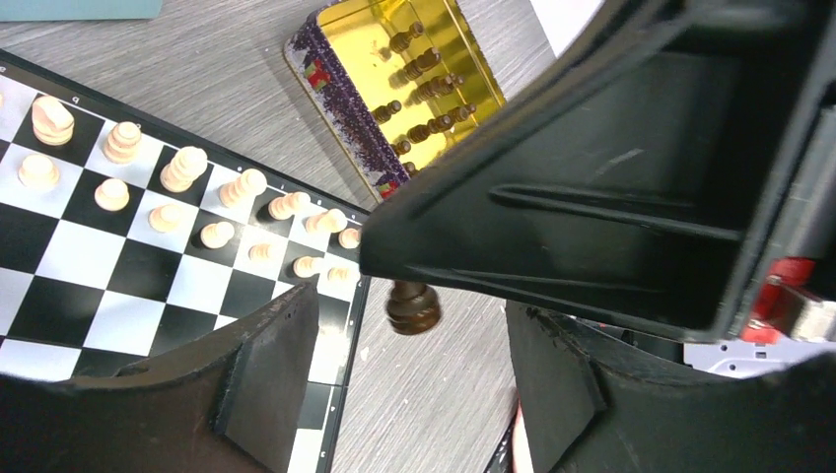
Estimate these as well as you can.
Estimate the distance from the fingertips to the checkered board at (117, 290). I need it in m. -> around 0.193 m
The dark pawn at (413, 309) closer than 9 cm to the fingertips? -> yes
